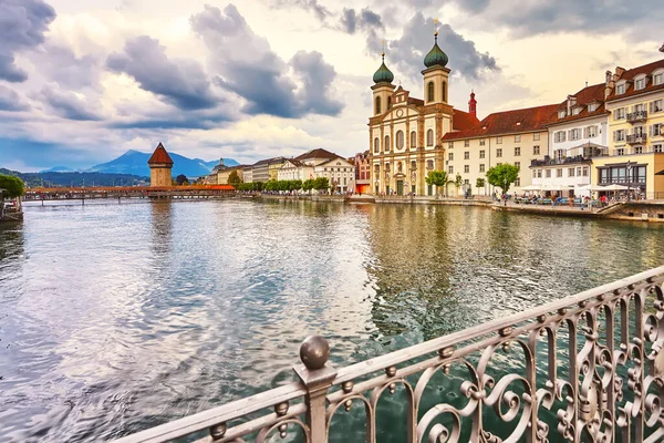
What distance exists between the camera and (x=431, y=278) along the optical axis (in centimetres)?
1459

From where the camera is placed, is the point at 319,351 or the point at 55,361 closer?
the point at 319,351

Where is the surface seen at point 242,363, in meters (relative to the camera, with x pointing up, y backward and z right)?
(-2.78, -8.14, -1.74)

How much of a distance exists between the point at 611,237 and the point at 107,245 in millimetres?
29612

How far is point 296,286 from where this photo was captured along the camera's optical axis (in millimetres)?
14039

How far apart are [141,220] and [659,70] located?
55449mm

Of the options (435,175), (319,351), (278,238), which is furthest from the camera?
(435,175)

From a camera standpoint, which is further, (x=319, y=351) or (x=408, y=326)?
(x=408, y=326)

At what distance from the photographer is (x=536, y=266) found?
53.6 ft

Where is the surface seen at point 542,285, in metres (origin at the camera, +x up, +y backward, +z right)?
(-2.04, -13.30, 6.74)

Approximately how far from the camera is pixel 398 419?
6.44 meters

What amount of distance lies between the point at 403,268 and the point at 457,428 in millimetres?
14436

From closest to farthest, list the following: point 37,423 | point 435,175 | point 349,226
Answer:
point 37,423, point 349,226, point 435,175

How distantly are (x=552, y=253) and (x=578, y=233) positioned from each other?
904 centimetres

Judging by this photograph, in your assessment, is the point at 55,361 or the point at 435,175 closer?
the point at 55,361

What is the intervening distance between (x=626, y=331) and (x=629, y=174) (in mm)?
47759

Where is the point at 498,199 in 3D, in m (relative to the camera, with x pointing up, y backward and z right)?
(2.87, -55.41, 22.19)

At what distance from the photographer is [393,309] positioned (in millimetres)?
11203

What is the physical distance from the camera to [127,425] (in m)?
6.17

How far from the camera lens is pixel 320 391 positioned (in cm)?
175

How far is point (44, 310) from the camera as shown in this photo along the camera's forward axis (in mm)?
11914

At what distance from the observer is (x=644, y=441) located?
304cm

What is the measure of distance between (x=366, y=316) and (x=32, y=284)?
12594 millimetres
